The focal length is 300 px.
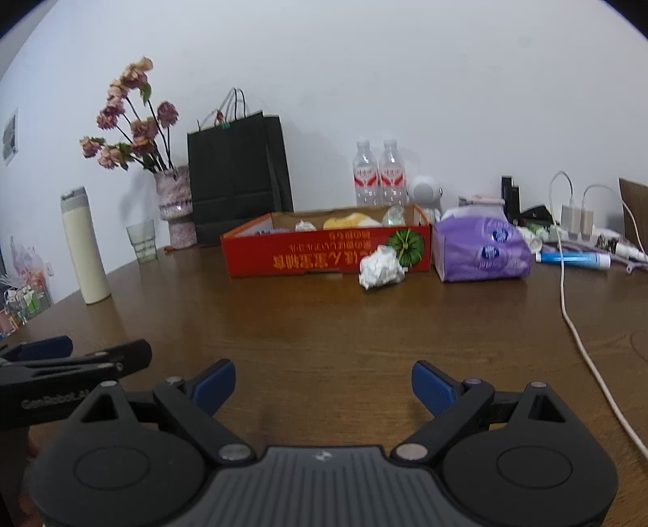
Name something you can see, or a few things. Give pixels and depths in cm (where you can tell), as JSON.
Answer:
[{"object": "purple tissue pack", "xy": [482, 251], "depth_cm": 35.1}, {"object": "crumpled white paper ball", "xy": [381, 266], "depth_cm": 37.5}, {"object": "red cardboard box", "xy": [324, 253], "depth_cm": 44.0}, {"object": "blue tube", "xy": [573, 258], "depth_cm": 38.1}, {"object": "white cable", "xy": [572, 325]}]

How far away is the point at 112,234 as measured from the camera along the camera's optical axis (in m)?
1.001

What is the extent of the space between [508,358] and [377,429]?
134 millimetres

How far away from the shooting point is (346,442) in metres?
0.170

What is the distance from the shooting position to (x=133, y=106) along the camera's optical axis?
74.7 centimetres

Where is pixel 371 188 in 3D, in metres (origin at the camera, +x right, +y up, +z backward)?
(0.108, 0.248, -0.689)

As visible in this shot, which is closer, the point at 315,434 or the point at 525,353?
the point at 315,434

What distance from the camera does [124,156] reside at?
0.653 metres

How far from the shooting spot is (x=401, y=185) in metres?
0.667

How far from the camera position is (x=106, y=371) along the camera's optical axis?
0.116 meters

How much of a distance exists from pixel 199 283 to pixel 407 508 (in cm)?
51.3

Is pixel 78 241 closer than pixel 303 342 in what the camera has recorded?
No

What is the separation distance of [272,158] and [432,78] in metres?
0.460

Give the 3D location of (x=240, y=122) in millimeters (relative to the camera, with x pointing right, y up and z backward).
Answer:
(-212, 416, -634)

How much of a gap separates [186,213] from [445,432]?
2.804 feet

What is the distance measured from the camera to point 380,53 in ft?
1.908

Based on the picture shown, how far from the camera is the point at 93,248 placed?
17.64 inches

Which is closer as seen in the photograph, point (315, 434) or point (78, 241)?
point (315, 434)
